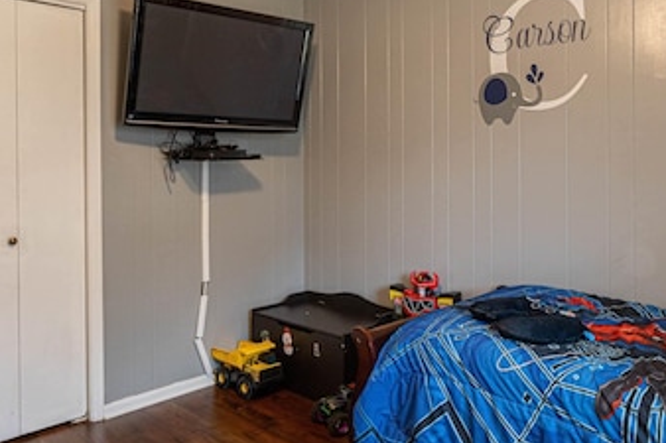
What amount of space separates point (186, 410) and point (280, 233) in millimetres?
1207

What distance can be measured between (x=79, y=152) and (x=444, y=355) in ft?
6.76

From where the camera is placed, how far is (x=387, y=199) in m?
3.50

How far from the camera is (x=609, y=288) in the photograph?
263 cm

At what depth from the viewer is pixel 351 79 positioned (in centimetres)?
364

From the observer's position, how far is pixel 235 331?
3.72 meters

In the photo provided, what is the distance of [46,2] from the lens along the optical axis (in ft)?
9.22

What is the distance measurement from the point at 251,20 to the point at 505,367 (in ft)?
7.46

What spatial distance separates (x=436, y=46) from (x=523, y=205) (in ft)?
3.23

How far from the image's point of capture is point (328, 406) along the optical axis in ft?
9.81

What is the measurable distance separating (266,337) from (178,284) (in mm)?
618

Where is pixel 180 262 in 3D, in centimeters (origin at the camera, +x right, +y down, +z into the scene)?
(-87, 23, 344)

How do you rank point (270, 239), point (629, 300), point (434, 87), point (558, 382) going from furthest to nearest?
point (270, 239) → point (434, 87) → point (629, 300) → point (558, 382)

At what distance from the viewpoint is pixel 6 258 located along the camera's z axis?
282 cm

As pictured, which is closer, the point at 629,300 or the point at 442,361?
the point at 442,361

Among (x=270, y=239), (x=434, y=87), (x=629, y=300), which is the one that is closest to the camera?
(x=629, y=300)

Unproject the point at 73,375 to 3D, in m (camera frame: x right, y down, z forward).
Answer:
(-1.30, 0.76, 3.09)

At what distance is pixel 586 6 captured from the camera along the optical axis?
8.48 feet

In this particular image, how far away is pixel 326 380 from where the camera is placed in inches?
128

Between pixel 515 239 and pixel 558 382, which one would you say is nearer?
pixel 558 382

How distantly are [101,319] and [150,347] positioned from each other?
1.16 feet

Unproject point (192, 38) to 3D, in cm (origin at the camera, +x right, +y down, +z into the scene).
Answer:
(-73, -95, 303)

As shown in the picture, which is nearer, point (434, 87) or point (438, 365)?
point (438, 365)
